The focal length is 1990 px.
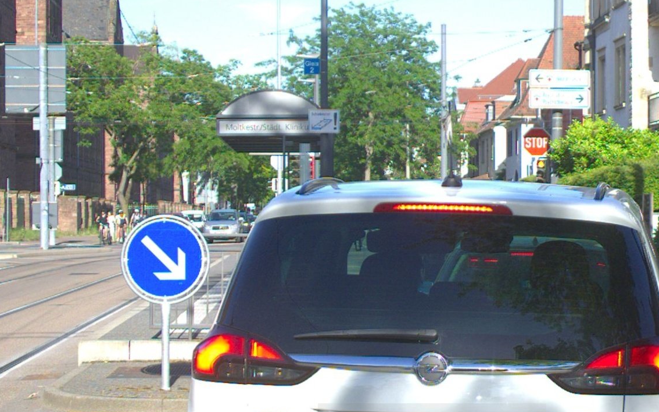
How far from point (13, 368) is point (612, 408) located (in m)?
13.6

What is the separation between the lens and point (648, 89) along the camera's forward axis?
220ft

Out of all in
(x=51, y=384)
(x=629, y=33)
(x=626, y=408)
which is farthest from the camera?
(x=629, y=33)

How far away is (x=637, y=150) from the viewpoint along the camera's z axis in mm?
56552

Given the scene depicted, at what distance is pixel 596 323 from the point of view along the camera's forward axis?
6.24 m

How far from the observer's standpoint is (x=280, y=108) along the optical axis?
31521mm

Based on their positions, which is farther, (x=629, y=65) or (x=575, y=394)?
(x=629, y=65)

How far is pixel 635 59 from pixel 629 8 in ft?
6.84

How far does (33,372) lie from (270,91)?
13403 mm

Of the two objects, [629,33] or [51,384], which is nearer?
[51,384]

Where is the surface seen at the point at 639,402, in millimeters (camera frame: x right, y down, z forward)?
(972, 611, 6200)

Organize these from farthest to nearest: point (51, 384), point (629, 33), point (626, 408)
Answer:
point (629, 33) → point (51, 384) → point (626, 408)

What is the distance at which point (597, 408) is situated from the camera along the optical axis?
619cm

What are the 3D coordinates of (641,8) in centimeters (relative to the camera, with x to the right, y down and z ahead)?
(1072, -676, 6827)

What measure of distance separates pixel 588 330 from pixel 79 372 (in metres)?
12.6

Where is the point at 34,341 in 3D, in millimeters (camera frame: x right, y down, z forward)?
(-3383, 1547, 22998)

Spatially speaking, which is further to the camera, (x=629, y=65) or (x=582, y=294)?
(x=629, y=65)

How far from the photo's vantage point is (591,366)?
631 centimetres

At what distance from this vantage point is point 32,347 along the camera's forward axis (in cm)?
2196

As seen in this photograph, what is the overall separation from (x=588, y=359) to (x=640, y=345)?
17cm

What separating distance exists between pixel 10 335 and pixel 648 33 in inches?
1813

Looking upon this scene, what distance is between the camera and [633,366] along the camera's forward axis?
20.3 feet

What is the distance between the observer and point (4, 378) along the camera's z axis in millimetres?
17987
